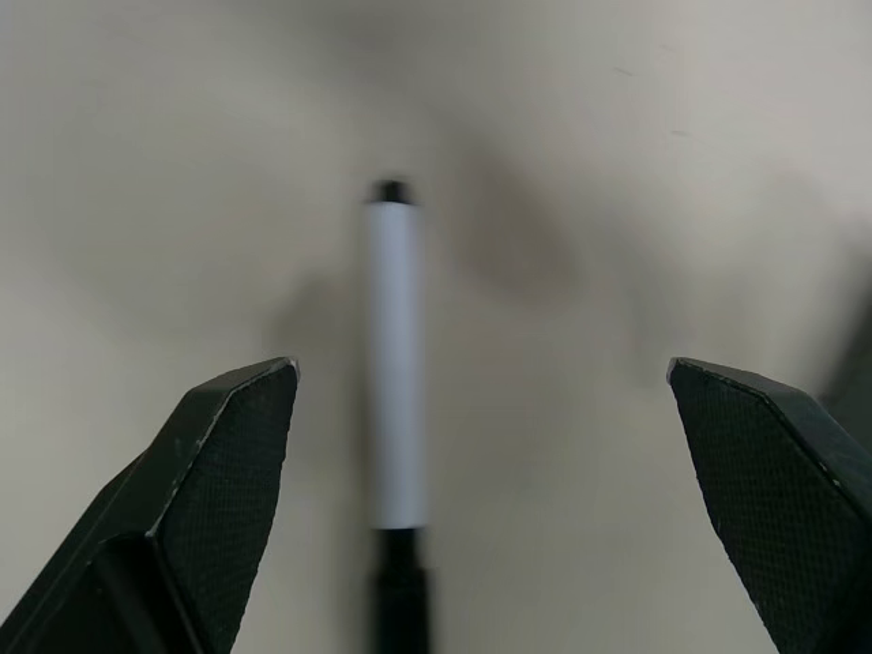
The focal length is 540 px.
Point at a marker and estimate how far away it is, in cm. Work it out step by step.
Pixel: (401, 602)
Opposite edges: (372, 417), (422, 417)
Apparent size = 422 − 372 = 50 px
True size ≈ 1.0 cm
Depth = focal length × true size ÷ apparent size = 540 × 1.0 ÷ 50 = 10.8 cm
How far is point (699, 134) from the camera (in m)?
0.126
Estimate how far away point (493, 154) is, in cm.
12.0
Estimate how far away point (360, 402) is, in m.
0.110
